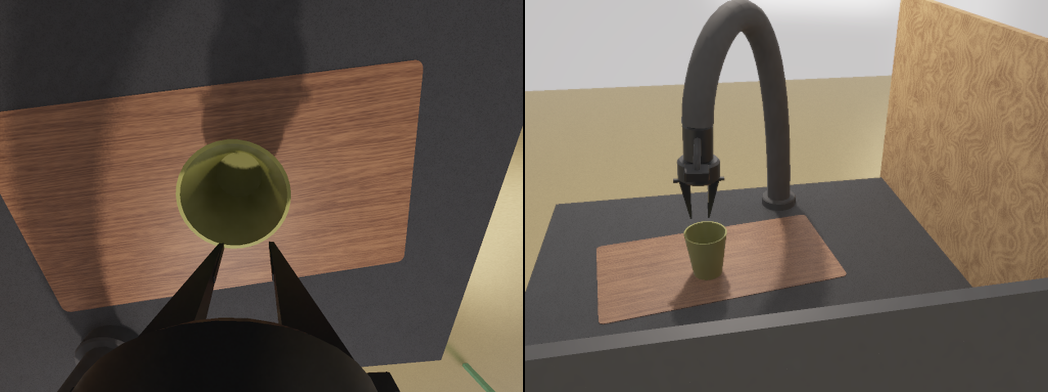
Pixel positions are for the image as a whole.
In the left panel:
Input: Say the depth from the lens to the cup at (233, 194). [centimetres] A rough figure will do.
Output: The depth is 25 cm.
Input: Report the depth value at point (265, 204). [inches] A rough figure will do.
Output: It's about 8 in away.
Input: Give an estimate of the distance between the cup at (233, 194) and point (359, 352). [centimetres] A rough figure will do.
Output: ~37 cm
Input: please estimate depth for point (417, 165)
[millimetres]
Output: Looks like 263 mm.
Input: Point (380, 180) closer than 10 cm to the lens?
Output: no
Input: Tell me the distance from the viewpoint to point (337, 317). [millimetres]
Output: I'd say 330 mm.
